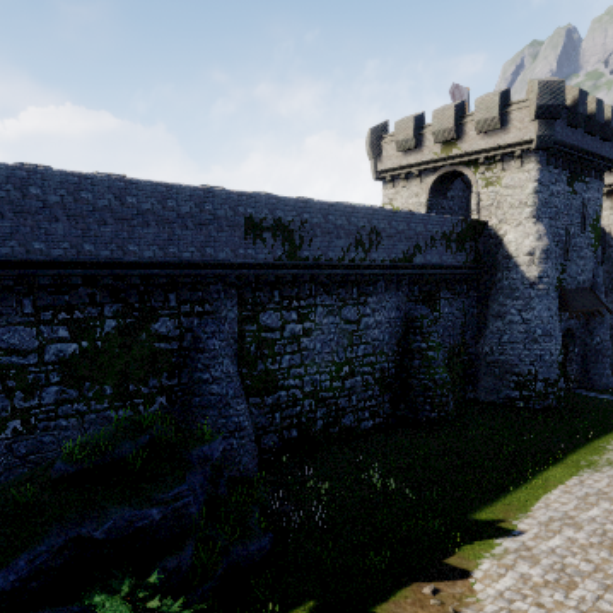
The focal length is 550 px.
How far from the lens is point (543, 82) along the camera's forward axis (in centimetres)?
3100

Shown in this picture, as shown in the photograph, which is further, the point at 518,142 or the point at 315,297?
the point at 518,142

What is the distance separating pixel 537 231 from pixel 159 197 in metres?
22.2

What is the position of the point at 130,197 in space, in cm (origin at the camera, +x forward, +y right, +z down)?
(1671, -554, -337)

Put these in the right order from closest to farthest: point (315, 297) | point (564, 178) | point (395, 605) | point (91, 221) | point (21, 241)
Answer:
1. point (395, 605)
2. point (21, 241)
3. point (91, 221)
4. point (315, 297)
5. point (564, 178)

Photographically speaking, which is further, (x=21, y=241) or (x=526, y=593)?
(x=21, y=241)

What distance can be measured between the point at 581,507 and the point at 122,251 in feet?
51.7

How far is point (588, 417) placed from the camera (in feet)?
96.1

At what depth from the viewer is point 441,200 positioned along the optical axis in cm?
3734

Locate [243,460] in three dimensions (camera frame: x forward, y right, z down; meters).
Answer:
(18.55, -2.27, 5.39)

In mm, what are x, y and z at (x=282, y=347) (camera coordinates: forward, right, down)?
(22468, -1109, 1736)

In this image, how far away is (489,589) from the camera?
12454 millimetres

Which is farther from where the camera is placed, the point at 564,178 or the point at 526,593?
the point at 564,178

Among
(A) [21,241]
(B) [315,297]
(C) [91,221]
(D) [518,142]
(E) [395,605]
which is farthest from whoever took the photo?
(D) [518,142]

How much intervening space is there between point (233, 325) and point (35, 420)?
807 centimetres

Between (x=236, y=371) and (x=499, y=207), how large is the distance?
20.5m

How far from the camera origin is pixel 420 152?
36.0 meters

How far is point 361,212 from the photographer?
25.2m

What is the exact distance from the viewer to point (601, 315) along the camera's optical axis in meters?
36.7

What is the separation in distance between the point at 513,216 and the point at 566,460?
15405mm

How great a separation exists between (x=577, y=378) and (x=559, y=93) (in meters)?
17.0

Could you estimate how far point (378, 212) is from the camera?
26095mm

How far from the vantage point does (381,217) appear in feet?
86.3
